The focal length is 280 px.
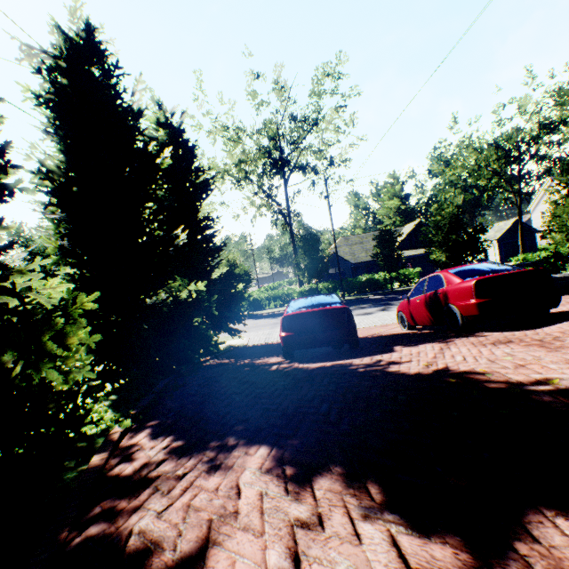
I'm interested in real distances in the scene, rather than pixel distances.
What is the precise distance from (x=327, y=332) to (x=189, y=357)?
4.62 m

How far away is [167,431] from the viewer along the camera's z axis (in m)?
3.93

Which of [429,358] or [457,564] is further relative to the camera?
[429,358]

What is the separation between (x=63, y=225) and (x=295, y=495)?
8.27m

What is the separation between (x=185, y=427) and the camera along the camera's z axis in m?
3.98

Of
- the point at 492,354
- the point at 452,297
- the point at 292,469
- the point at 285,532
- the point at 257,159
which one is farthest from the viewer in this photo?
the point at 257,159

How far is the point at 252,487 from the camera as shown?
2.36 metres

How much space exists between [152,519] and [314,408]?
6.79 feet

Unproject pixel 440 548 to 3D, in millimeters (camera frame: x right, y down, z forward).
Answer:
(893, 1508, 1628)

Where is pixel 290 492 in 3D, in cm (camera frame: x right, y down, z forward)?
(5, 163, 223)

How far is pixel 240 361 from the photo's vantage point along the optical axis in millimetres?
8852

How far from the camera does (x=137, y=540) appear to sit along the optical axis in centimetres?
202

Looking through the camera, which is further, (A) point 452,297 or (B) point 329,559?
(A) point 452,297

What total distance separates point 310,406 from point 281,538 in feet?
6.45

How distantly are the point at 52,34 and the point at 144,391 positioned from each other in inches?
368

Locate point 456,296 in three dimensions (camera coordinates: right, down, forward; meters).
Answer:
(3.86, 0.27, 6.38)

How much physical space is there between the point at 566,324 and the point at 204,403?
655cm

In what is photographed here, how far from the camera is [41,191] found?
7.61 metres

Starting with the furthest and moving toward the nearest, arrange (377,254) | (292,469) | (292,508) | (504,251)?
1. (504,251)
2. (377,254)
3. (292,469)
4. (292,508)

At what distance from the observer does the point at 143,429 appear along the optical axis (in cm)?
415

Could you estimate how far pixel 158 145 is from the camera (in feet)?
41.5

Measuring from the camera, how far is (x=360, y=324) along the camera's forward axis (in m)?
15.7

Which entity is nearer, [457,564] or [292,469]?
[457,564]
